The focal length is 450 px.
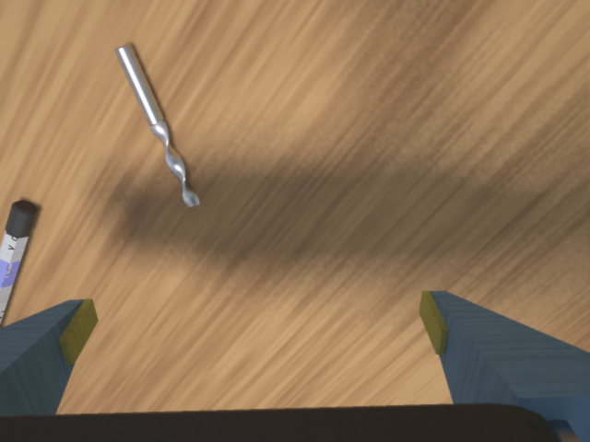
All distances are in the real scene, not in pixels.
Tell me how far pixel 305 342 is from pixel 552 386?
0.498 feet

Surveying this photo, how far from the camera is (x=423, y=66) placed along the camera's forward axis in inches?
6.65

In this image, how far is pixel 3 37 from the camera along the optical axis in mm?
167

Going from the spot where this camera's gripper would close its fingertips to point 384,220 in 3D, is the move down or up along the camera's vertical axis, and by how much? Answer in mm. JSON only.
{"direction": "up", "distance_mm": 26}

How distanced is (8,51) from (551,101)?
209mm

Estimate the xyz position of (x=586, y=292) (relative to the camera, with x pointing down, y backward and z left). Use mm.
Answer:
(34, -211, -138)

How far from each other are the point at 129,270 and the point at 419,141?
0.471 feet

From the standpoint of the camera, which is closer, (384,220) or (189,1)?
(189,1)

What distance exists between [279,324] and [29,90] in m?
0.149

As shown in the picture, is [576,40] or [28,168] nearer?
[576,40]

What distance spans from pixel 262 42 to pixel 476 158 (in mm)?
98

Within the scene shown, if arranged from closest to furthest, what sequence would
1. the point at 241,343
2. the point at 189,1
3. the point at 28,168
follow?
the point at 189,1, the point at 28,168, the point at 241,343

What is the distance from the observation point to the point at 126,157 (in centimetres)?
18.6

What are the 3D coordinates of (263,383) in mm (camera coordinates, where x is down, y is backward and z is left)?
(88, -240, 17)

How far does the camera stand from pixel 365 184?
0.190 metres

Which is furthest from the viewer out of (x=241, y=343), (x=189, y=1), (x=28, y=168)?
(x=241, y=343)

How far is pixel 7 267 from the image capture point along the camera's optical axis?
200 millimetres

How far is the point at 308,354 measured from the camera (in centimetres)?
23.1

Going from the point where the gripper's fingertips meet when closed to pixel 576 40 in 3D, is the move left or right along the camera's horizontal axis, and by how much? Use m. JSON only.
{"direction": "right", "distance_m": 0.114}

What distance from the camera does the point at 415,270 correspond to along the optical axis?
8.17 inches

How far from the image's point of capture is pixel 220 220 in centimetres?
19.8

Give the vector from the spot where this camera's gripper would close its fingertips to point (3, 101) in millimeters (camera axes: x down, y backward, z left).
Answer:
(-73, -43, 105)

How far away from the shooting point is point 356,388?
0.788ft

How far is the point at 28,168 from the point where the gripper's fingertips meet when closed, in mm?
126

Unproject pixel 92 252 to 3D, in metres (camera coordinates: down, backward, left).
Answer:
(0.015, -0.207, 0.094)
